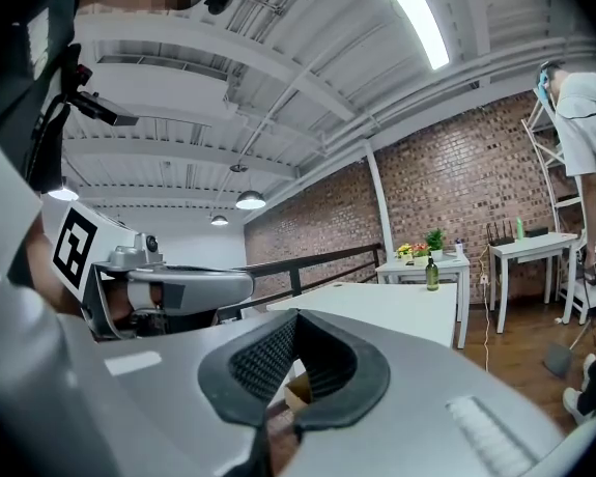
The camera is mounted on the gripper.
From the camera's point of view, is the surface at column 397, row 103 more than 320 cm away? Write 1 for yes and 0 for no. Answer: 0
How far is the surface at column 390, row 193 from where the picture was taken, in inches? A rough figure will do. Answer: 78 in
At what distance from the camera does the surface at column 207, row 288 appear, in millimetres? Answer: 126 mm
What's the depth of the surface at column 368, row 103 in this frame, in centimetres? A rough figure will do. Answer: 167 cm
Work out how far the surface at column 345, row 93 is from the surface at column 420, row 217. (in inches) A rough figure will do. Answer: 75 in
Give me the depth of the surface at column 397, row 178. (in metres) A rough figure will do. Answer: 1.87 m
